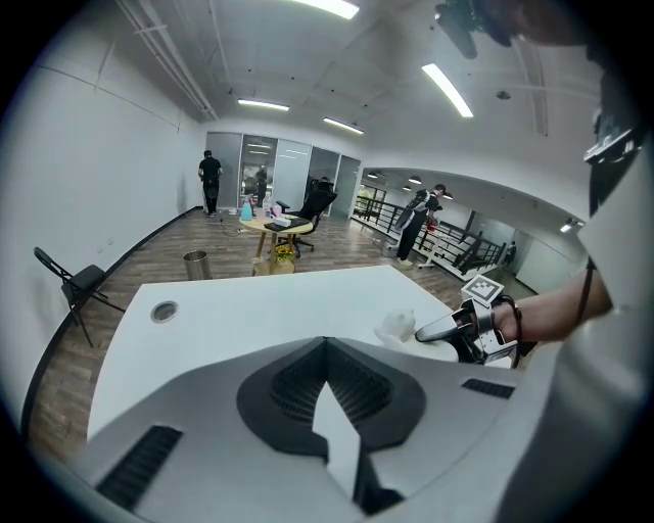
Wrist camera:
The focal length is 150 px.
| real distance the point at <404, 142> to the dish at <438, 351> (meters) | 5.28 |
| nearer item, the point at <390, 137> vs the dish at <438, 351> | dish at <438, 351> |
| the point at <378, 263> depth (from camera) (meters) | 2.67 |
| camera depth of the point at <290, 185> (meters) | 4.75 |
